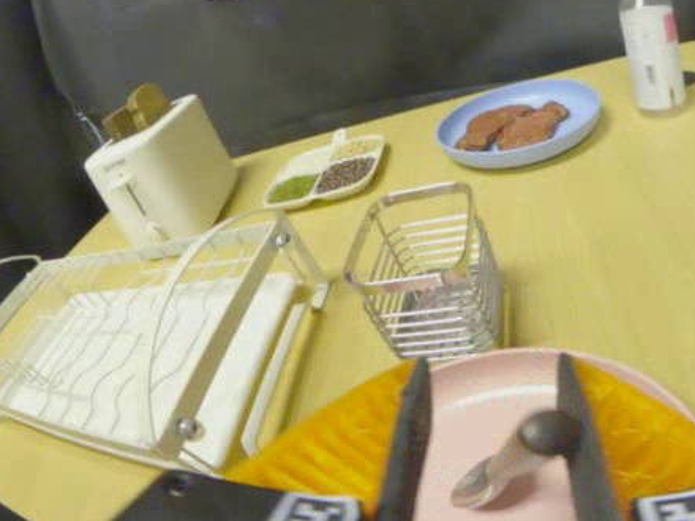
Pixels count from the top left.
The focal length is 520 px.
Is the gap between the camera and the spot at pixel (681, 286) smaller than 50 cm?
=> Yes
